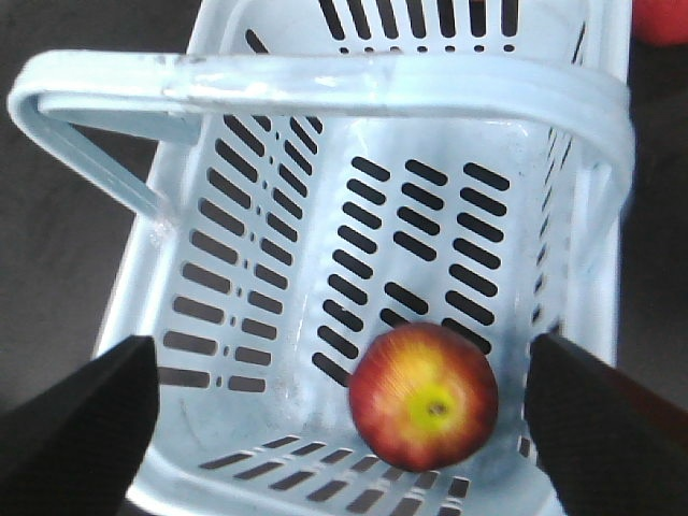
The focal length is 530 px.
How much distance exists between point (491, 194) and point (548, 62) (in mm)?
232

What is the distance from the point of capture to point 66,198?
0.474m

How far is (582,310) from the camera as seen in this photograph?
0.196 m

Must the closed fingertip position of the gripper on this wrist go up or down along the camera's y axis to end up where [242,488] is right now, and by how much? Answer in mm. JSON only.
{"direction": "down", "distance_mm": 70}

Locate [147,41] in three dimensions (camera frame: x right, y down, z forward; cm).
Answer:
(-18.6, -19.5, 51.8)

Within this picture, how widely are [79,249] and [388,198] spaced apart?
0.269 metres

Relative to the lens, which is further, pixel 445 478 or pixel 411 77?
pixel 445 478

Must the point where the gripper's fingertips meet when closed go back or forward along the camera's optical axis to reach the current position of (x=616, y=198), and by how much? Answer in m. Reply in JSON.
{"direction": "forward", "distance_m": 0.045}

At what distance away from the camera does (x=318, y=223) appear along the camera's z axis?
1.206ft

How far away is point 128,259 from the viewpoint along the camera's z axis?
0.773 ft

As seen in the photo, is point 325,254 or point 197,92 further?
point 325,254

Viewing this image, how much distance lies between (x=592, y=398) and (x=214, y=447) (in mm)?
211

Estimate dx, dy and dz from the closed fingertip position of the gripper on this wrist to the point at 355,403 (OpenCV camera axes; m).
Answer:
(0.007, 0.055, 0.160)

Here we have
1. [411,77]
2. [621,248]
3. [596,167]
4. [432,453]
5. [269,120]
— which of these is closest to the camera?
[411,77]

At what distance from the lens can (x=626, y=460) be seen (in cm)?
7.1

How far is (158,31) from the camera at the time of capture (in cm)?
51.9

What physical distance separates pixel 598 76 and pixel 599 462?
0.098m

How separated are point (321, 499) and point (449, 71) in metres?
0.178

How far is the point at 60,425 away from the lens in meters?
0.077

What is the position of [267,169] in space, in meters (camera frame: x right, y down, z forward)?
(-0.043, -0.043, 0.312)

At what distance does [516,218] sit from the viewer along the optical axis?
1.143 ft

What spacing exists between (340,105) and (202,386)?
7.81 inches

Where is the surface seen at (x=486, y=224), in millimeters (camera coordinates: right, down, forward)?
(96, -12, 352)

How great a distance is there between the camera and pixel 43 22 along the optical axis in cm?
56.4

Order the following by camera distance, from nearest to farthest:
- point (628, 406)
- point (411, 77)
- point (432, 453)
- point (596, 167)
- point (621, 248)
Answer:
point (628, 406)
point (411, 77)
point (596, 167)
point (432, 453)
point (621, 248)

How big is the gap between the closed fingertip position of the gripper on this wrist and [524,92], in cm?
7.9

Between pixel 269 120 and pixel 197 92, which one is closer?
pixel 197 92
